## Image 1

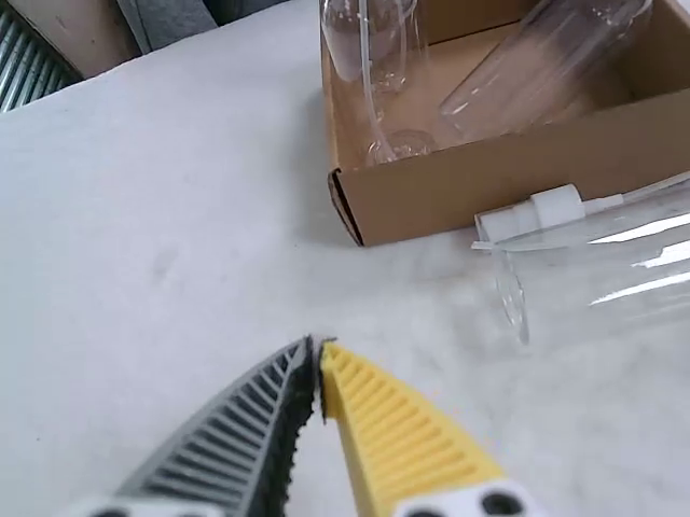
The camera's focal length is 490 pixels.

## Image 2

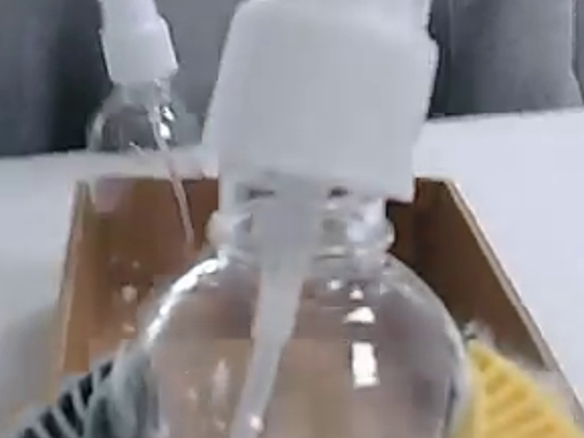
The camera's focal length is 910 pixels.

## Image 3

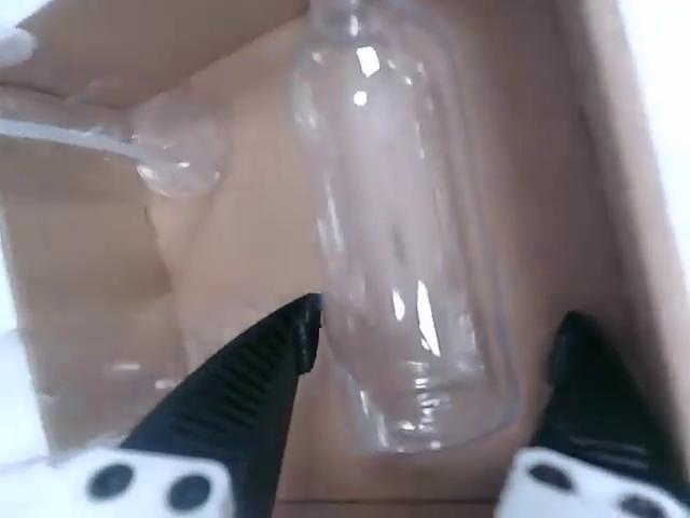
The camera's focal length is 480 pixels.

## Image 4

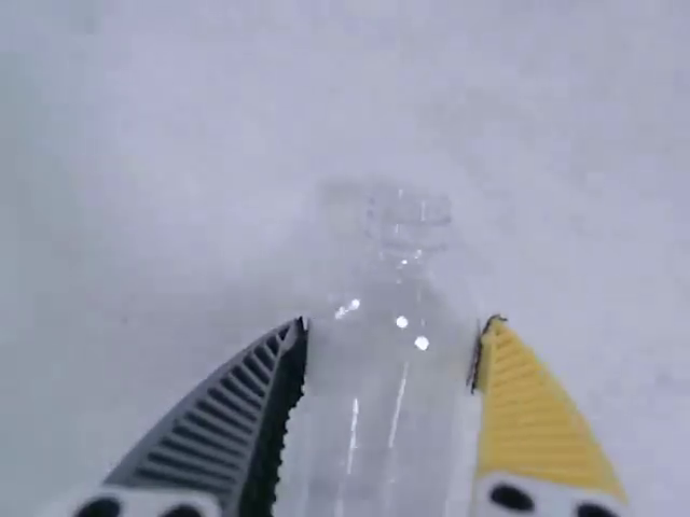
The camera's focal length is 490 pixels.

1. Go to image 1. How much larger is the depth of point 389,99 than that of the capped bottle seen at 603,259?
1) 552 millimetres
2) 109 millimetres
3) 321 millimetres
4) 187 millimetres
2
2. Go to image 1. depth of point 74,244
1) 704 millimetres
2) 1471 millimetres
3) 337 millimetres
3
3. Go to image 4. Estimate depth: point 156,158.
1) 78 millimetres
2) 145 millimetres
2
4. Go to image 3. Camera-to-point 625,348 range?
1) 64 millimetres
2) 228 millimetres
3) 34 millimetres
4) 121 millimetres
4
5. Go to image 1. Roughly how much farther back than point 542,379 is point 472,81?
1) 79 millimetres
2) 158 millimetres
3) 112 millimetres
3
